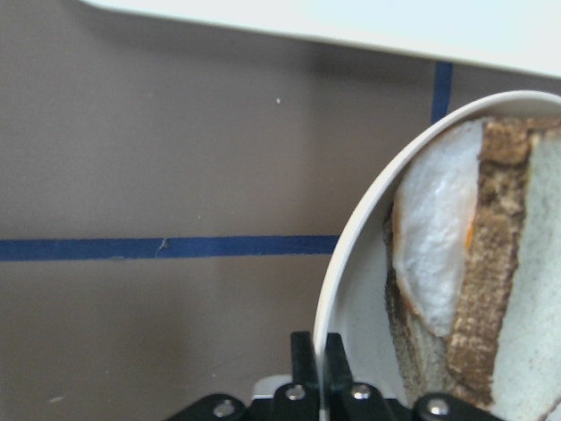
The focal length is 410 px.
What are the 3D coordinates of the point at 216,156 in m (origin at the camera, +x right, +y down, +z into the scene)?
(-0.031, -0.026, 0.203)

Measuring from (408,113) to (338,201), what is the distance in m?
0.06

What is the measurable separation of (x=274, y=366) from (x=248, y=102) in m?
0.14

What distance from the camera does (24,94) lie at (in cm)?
18.2

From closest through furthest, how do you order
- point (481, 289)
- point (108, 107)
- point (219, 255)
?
1. point (481, 289)
2. point (108, 107)
3. point (219, 255)

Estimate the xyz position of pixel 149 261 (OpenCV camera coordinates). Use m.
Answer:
(-0.065, 0.025, 0.204)

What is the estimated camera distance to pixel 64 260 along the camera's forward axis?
7.71 inches

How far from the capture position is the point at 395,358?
192 mm

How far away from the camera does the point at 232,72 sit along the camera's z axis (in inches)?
7.81

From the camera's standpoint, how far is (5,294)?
7.59 inches

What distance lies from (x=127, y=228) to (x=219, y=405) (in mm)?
118

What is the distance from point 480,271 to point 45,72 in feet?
0.67

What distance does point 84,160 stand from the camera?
0.19m

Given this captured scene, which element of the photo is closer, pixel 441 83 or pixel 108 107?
pixel 108 107

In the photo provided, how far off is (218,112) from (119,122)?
4.6 cm

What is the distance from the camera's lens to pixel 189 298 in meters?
0.21

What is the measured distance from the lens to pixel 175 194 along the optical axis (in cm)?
20.2

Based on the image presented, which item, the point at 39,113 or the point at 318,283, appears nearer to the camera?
the point at 39,113

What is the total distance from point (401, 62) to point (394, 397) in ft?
0.55

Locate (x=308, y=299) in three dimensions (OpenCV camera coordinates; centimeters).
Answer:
(1.5, 4.9, 22.5)

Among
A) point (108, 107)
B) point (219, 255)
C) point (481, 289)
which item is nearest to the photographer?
point (481, 289)

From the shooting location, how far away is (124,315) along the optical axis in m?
0.21
